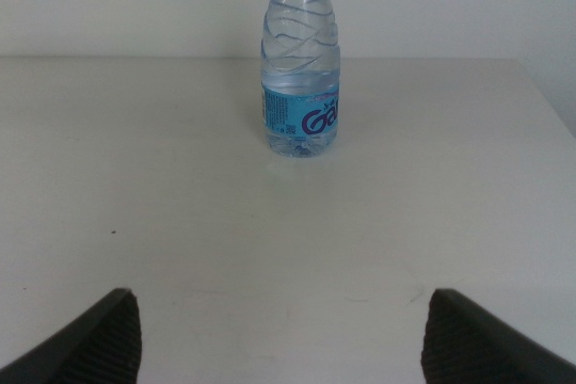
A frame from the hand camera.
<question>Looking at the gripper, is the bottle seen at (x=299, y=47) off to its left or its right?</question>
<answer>right</answer>
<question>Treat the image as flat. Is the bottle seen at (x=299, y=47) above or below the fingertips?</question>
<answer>above</answer>
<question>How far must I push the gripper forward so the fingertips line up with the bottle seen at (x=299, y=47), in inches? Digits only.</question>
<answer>11.5</answer>
